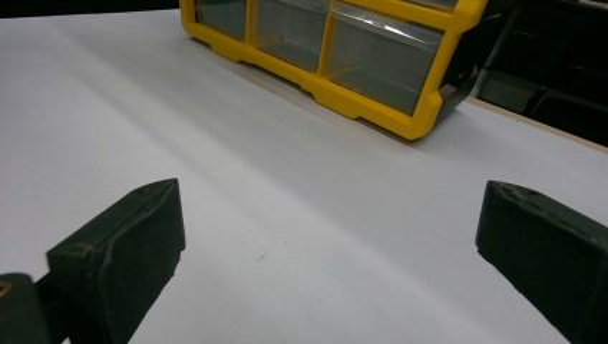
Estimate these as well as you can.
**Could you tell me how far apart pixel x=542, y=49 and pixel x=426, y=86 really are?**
839mm

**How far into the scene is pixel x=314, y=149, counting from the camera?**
285mm

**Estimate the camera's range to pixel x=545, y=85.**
885mm

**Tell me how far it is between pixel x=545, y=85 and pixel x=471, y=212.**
894mm

